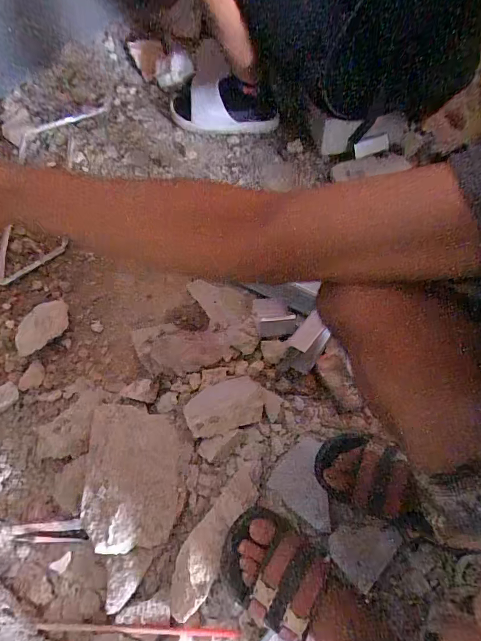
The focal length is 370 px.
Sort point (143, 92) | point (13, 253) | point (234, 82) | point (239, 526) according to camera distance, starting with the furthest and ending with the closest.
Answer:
1. point (143, 92)
2. point (234, 82)
3. point (13, 253)
4. point (239, 526)

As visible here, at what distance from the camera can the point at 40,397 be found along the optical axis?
631 mm

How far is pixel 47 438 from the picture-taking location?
55.9cm

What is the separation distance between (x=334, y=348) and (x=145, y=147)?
66.3cm

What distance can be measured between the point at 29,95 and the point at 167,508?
3.231ft

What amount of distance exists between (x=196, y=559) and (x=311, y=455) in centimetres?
22.9

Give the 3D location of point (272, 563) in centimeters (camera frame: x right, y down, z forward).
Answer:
(3.9, 29.2, 44.5)

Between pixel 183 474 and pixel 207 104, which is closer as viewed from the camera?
pixel 183 474

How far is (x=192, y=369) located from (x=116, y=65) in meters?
0.893

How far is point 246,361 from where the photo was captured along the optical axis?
646 millimetres

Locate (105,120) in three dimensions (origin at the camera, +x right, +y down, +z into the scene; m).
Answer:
(-0.333, -0.494, 0.915)

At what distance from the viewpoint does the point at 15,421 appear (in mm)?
613

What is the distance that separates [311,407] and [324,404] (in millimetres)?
23

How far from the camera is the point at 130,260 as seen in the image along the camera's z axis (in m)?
0.774

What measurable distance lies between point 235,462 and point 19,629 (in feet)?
1.075

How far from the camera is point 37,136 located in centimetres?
87.8

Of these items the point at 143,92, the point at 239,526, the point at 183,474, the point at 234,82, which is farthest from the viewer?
the point at 143,92

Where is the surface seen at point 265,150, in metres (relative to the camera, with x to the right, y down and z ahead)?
(0.062, -0.429, 0.932)

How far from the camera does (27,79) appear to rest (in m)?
0.890

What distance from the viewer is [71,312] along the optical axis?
710 millimetres

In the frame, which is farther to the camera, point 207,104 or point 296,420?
point 207,104

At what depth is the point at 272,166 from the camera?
926 mm

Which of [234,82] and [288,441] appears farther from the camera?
[234,82]
